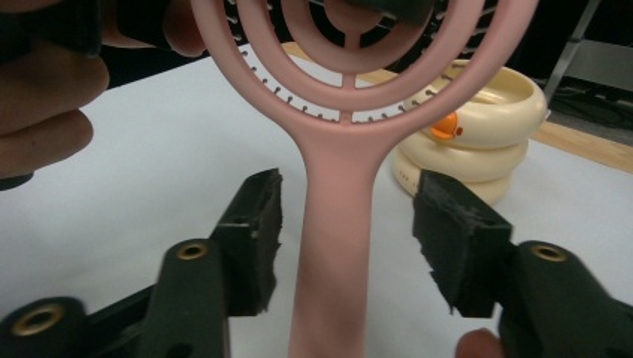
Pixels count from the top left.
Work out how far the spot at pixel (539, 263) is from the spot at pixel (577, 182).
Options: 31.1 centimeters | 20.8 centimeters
31.1 centimeters
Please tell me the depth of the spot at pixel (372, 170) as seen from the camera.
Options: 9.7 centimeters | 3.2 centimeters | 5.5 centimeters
9.7 centimeters
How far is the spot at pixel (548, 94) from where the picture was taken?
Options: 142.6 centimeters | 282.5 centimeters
142.6 centimeters
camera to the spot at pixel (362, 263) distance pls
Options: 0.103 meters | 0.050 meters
0.103 meters
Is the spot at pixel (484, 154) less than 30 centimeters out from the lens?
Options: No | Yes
Yes
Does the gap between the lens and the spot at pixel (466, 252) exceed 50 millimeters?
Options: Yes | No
Yes
